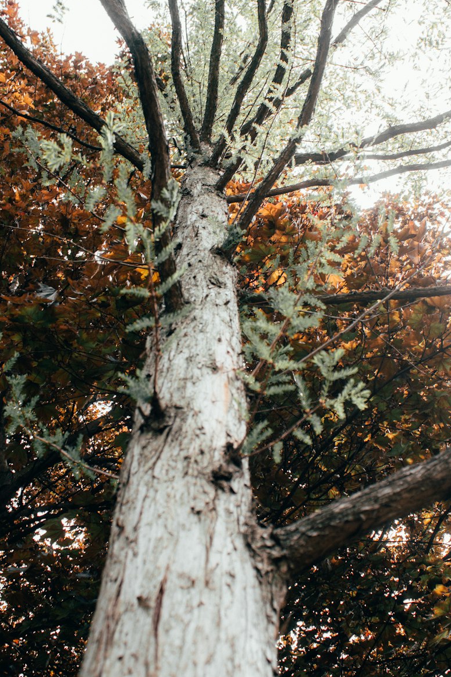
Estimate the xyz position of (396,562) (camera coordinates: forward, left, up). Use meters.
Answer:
(3.61, -1.32, -1.72)

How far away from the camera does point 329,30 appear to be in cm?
226

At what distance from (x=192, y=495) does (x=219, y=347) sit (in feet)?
2.11

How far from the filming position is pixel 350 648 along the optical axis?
3.55 metres

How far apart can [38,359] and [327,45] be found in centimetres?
251

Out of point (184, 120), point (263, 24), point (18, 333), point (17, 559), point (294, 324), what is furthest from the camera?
point (17, 559)

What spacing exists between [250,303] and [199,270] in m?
0.54

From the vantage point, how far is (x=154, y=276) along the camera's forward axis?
2772 millimetres

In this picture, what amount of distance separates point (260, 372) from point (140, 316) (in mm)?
906

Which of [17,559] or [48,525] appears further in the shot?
[17,559]

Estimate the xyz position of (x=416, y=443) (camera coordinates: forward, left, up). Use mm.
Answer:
(3233, -1347, -728)

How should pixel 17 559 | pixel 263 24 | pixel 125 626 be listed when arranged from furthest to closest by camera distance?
1. pixel 17 559
2. pixel 263 24
3. pixel 125 626

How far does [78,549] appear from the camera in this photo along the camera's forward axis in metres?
4.18

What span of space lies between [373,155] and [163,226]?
9.41 ft

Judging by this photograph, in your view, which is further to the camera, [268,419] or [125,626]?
[268,419]

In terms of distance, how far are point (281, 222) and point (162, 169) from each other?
5.14 ft

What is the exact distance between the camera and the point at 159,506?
46.9 inches

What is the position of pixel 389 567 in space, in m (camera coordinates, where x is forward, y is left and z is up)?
(3.52, -1.23, -1.71)

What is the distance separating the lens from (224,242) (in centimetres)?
230

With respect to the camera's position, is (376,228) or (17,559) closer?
(376,228)

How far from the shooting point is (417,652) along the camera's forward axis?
11.3ft

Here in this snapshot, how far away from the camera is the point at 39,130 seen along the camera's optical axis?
17.0 ft

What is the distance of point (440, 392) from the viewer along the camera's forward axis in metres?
2.90
